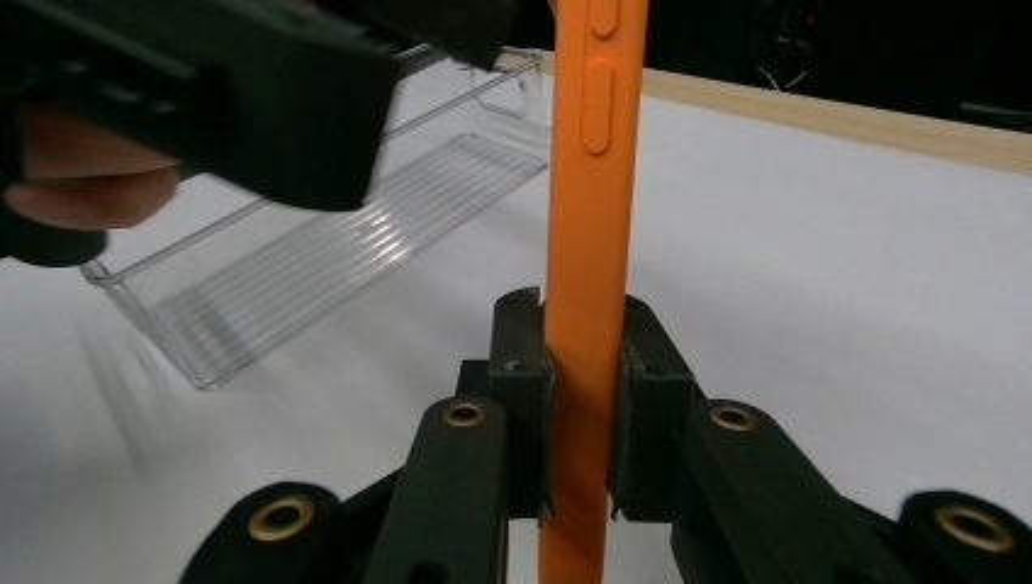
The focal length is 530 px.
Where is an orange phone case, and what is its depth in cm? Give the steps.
Position in the image: (595, 229)
Opposite edges: (547, 290), (625, 293)
Span in pixels = sqrt((625 - 547)^2 + (293 - 290)^2) = 78 px
Actual span ≈ 1.1 cm
Distance = focal length * actual span / span in pixels = 530 * 1.1 / 78 = 7.5 cm
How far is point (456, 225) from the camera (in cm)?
32.5
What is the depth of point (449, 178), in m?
0.367
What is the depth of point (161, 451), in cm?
23.1
